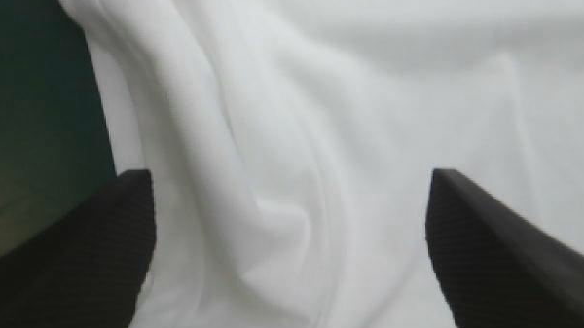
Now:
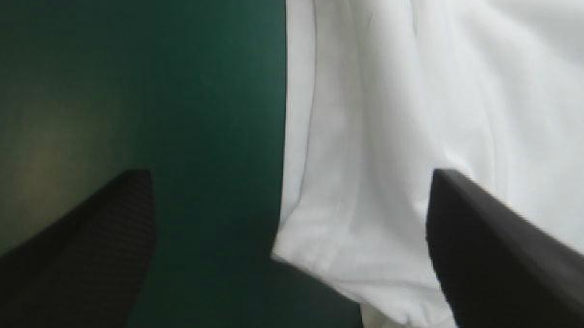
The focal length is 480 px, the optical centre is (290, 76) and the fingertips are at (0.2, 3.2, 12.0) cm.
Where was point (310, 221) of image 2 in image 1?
[158, 310]
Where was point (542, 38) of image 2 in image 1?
[362, 59]
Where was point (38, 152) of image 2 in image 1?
out of view
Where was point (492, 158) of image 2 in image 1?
[323, 197]
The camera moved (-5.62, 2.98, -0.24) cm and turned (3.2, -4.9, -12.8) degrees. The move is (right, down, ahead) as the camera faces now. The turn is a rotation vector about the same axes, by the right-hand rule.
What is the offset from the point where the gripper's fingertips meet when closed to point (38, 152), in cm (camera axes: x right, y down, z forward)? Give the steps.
Same point in image 1: out of view, so can't triangulate
Estimated depth ≈ 19.8 cm
Right of the camera ≈ -10.2 cm
Down from the camera ≈ 3.1 cm
From the fingertips = (right, down, depth) − fingertips = (-10.2, 3.1, 19.8) − (0.2, 3.2, 12.0) = (-10.4, -0.1, 7.8) cm
Would closing now pinch that exact spot? no
